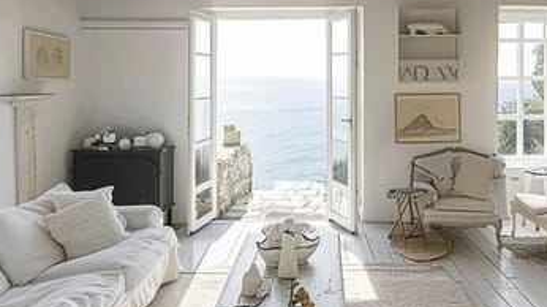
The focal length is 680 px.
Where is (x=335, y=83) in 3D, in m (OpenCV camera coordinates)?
(0.64, -0.71, 6.87)

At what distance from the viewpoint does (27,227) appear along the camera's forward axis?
3890mm

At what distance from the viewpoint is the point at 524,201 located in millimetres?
5697

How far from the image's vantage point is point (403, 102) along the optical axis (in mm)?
6826

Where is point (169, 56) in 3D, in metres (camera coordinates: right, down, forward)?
(-1.04, -0.98, 6.95)

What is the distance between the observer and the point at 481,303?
4.36 m

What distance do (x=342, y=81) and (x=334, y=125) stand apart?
49 centimetres

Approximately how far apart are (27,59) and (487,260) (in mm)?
4073

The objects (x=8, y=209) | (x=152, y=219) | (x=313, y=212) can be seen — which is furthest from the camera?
(x=313, y=212)

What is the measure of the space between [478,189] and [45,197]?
149 inches

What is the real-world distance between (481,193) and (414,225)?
0.77 metres

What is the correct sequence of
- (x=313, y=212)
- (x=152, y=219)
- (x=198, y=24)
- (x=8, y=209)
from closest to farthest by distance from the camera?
(x=8, y=209) < (x=152, y=219) < (x=198, y=24) < (x=313, y=212)

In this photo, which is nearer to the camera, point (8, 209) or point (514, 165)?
point (8, 209)

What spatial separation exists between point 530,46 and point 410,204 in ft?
7.63

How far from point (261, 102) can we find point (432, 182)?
42.8 feet

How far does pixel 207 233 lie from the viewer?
6.69 metres

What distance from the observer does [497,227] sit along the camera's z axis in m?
5.87

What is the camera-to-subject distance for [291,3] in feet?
22.5

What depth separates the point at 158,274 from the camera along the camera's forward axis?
4.55 metres

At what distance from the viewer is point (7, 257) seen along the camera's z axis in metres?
3.67

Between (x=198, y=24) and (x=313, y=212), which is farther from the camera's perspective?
(x=313, y=212)

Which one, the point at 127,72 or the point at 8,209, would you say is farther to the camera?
the point at 127,72

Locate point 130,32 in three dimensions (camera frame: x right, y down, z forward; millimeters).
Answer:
(-1432, -1213, 6968)
